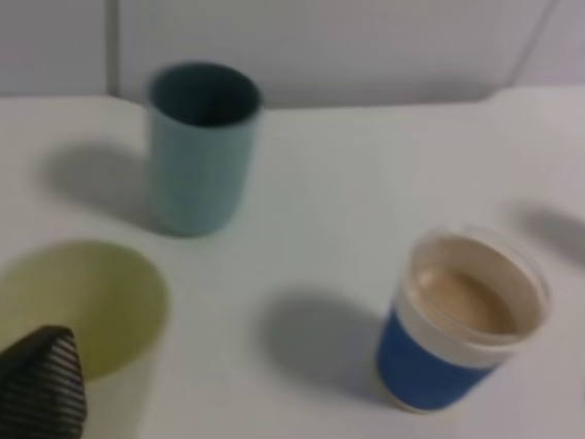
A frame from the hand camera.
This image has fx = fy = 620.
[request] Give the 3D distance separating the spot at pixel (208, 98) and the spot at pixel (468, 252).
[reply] 22.1 cm
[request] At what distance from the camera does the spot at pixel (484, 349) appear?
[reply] 33.3 cm
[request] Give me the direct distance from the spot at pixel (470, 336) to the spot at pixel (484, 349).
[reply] 1.1 cm
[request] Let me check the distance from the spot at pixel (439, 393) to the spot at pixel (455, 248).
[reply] 8.8 cm
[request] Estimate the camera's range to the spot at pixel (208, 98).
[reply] 46.7 cm
